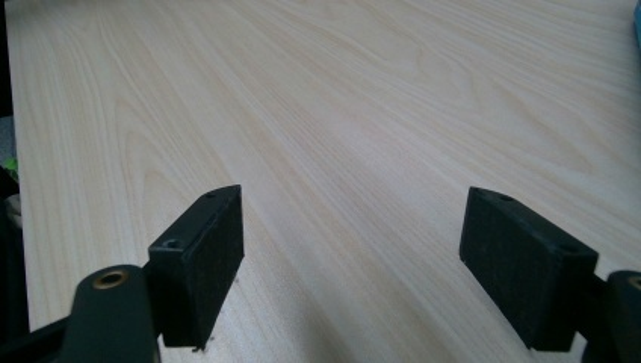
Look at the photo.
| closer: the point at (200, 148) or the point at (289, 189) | The point at (289, 189) |
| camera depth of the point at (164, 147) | 19.4 centimetres |
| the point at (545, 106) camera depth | 17.1 centimetres |
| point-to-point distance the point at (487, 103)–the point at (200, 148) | 16.2 centimetres |
